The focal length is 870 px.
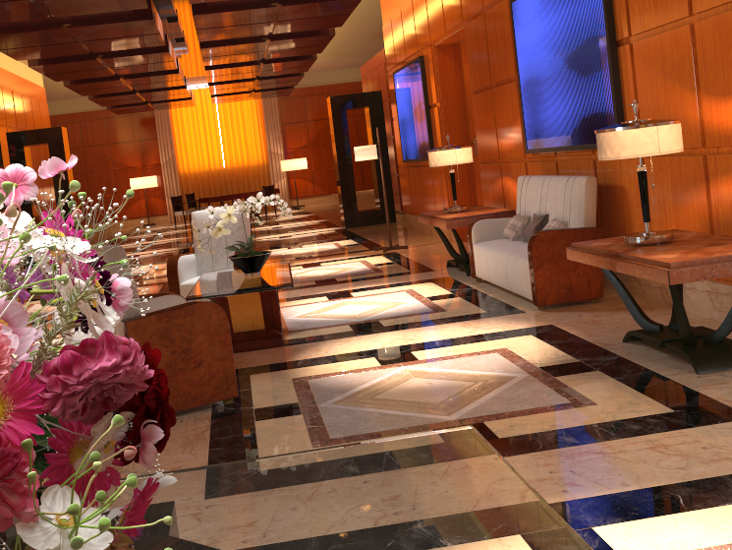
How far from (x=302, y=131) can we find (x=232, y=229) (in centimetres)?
1993

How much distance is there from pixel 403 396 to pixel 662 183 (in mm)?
2514

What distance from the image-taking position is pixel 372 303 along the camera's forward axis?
25.2 feet

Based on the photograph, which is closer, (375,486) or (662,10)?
(375,486)

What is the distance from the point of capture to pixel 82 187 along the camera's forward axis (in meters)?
26.6

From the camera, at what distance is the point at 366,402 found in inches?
182

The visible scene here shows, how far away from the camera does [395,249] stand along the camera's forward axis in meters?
11.8

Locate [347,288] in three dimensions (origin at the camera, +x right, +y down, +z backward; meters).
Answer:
(-0.19, 0.13, -8.72)

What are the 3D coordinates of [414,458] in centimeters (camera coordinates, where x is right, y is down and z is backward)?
(8, 31, -154)

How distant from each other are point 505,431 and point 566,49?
13.4ft

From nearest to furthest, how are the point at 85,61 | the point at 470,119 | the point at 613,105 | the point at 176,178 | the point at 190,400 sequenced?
1. the point at 190,400
2. the point at 613,105
3. the point at 470,119
4. the point at 85,61
5. the point at 176,178

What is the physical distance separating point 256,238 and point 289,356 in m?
10.8

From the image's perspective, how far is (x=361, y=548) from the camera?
1209 millimetres

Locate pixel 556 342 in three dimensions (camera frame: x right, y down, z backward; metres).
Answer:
(1.17, 0.41, -5.49)

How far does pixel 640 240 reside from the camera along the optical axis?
16.0ft

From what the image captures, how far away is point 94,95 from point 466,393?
1610 cm

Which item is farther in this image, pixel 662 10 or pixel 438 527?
pixel 662 10

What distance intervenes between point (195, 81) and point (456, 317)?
68.0 ft

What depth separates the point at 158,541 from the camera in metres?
1.30

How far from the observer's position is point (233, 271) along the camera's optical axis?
7.01m

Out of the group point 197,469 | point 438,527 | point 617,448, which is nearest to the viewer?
point 438,527

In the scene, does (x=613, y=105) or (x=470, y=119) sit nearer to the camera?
(x=613, y=105)

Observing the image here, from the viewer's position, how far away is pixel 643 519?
2.95 m
